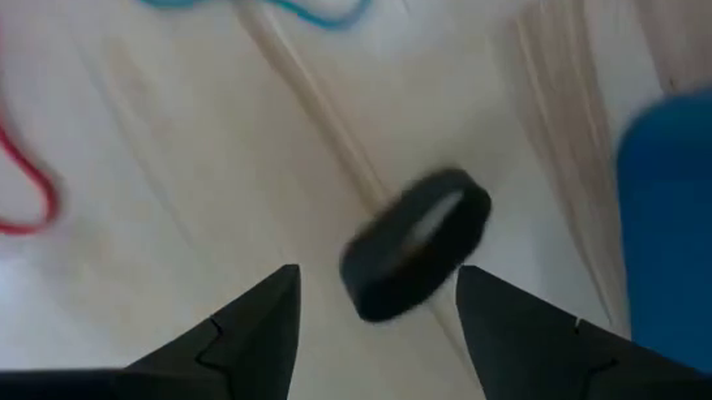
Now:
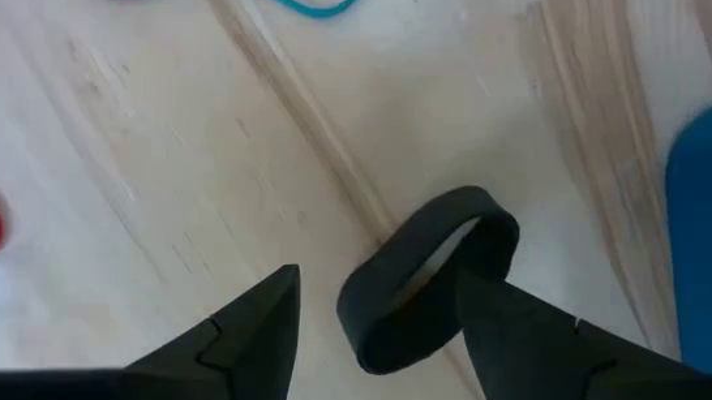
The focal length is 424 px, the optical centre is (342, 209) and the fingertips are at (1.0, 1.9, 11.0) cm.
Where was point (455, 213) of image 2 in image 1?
[440, 189]
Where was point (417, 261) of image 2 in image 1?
[407, 227]
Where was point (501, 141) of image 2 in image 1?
[478, 128]
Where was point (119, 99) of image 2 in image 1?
[163, 96]
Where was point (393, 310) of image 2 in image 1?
[387, 271]
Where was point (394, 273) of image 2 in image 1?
[388, 241]
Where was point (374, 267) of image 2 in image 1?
[371, 234]
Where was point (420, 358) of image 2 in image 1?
[410, 308]
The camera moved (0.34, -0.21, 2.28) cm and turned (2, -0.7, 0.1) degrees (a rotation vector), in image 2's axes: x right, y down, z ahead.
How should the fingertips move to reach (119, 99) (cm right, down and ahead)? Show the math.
Same point in image 1: (163, 96)
Lens distortion: small
Corrected for the turn = (163, 96) rotated by (-2, 0.7, -0.1) degrees = (170, 113)
Parallax in x = 170 - 119 = 51 px
Pixels from centre = 170 - 342 = -172 px
Depth = (focal length × move right - pixels from centre × move ahead) / parallax = (424 × 0.34 - (-172) × 2.28) / 51 = (144.16 - (-392.16)) / 51 = 536.32 / 51 = 10.5 cm
Right of the camera = (x - centre x) × depth / focal length = (119 - 342) × 10.5 / 424 = -5.5 cm
Down from the camera = (y - centre y) × depth / focal length = (99 - 209) × 10.5 / 424 = -2.7 cm
Offset = (right, down, depth) - fingertips = (-5.5, -2.7, 10.5) - (1.0, 1.9, 11.0) = (-6.5, -4.6, -0.5) cm
Would closing now pinch that exact spot? no
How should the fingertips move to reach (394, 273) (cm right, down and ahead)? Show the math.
Same point in image 1: (388, 241)
Lens distortion: small
Corrected for the turn = (388, 241) rotated by (-2, 0.7, -0.1) degrees = (393, 256)
Parallax in y = 256 - 273 = -17 px
Pixels from centre = 256 - 209 = 47 px
Depth = (focal length × move down - pixels from centre × move ahead) / parallax = (424 × (-0.21) - 47 × 2.28) / (-17) = (-89.04 - 107.16) / (-17) = -196.2 / (-17) = 11.5 cm
Right of the camera = (x - centre x) × depth / focal length = (394 - 342) × 11.5 / 424 = 1.4 cm
Down from the camera = (y - centre y) × depth / focal length = (273 - 209) × 11.5 / 424 = 1.7 cm
Offset = (right, down, depth) - fingertips = (1.4, 1.7, 11.5) - (1.0, 1.9, 11.0) = (0.4, -0.2, 0.5) cm
Would closing now pinch that exact spot? maybe
